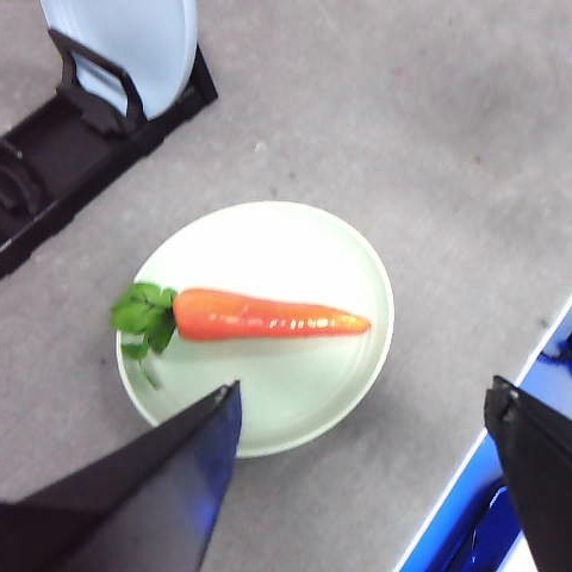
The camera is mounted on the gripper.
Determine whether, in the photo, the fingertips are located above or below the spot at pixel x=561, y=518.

The fingertips appear above the spot at pixel x=561, y=518 in the photo.

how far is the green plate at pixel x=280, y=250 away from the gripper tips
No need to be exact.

Around 314 mm, I'd say.

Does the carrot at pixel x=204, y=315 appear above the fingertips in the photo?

Yes.

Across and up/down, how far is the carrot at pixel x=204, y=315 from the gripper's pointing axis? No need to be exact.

You'd move 116 mm left and 84 mm down.

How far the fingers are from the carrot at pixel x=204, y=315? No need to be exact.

282 mm away.

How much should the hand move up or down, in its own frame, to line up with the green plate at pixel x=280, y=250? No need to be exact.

It's 53 mm down.

